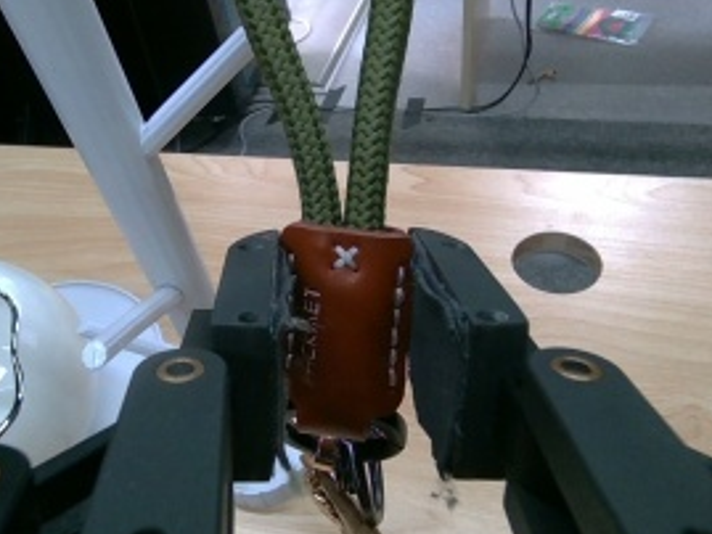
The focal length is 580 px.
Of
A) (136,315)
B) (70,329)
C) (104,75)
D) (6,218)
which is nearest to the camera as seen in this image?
(104,75)

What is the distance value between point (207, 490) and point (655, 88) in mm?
1710

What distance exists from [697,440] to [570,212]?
154mm

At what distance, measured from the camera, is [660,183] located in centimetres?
38.9

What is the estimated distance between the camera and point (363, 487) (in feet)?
0.35

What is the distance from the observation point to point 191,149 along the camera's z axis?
62.35 inches

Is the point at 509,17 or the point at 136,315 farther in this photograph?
the point at 509,17

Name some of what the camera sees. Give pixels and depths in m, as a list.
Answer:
- upright pole [91,104]: 0.138 m

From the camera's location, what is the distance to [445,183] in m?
0.41

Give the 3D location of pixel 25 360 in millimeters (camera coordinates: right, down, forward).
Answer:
(-135, 39, 224)

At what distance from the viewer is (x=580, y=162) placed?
135.7 centimetres

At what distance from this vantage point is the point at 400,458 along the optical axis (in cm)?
28.3

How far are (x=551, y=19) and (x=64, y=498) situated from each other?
2014 millimetres

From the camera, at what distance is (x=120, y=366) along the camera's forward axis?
1.051 ft

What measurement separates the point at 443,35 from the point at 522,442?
192.1cm

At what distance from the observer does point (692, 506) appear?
0.180 feet

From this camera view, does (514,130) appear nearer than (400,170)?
No

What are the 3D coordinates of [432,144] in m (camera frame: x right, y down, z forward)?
(0.190, -0.312, 1.473)
